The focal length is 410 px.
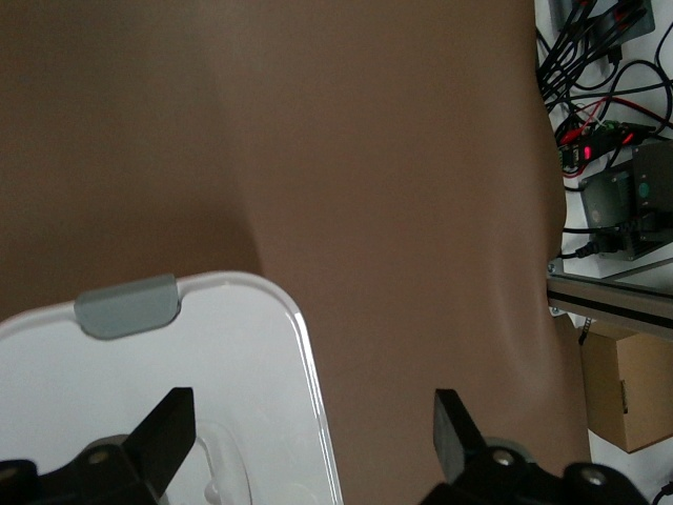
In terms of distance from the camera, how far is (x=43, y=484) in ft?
0.332

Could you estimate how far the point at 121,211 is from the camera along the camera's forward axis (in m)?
0.410

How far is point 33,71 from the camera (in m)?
0.381

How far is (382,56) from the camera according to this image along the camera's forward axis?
18.35 inches

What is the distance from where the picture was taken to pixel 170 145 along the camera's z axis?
417mm

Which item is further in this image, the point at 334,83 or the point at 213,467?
the point at 334,83

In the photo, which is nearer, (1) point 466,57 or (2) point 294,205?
(2) point 294,205

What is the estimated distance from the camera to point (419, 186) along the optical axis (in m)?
0.491

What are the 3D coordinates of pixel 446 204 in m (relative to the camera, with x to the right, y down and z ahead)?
(0.131, -0.065, 0.503)

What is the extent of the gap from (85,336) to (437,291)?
1.238 ft

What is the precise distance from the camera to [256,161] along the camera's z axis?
44.0 centimetres

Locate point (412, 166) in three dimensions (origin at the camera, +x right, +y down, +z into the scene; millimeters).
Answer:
(87, -108, 487)

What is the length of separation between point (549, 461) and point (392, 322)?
1.079 feet

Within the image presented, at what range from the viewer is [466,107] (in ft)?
1.637

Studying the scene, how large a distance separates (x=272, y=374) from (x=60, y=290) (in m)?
0.250

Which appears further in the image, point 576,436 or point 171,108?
point 576,436

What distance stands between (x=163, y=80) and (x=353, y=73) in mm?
203
